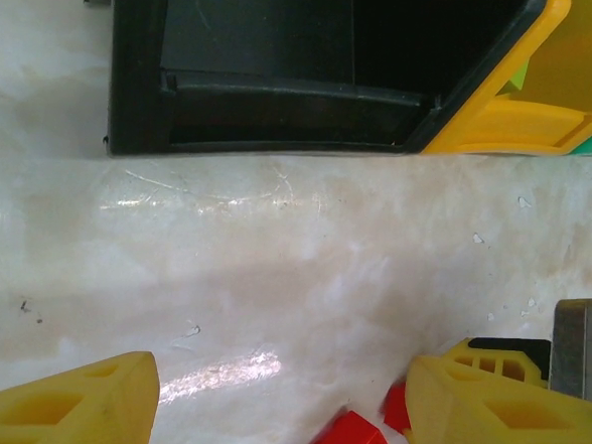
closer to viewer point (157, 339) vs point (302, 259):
point (157, 339)
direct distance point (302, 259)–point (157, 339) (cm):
6.9
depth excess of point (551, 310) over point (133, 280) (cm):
15.9
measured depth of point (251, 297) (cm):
16.5
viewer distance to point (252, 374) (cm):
16.8
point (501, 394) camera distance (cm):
7.3
